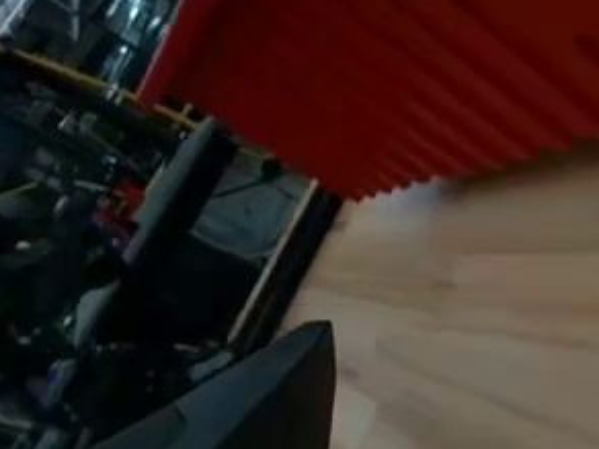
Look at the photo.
Input: Checking: how far is pixel x=208, y=392 from pixel x=300, y=353? In millimetres, please. Number only.
Output: 14
Input: Pixel x=413, y=269 is how far from pixel x=503, y=265? In millimetres, please. Number only.
Output: 127
Input: Compute the depth of pixel x=468, y=177 in camera coordinates. In millimetres, please. Number only.
Output: 539
Input: How far is pixel x=503, y=265 from where the picture was taken? In millimetres, please. Number only.
Output: 421
Input: Could you estimate how far pixel x=306, y=152 is from the camera? In millimetres, please. Number only.
Output: 556
Input: How much distance separates the camera from pixel x=300, y=353? In millimetres, please. Number only.
Output: 91
Input: How far away does pixel x=413, y=269 sit from the point where this was shot? In millimetres, please. Number only.
Output: 541
Input: What distance is pixel x=208, y=392 from the camera at? In millimetres, please. Number only.
Output: 81
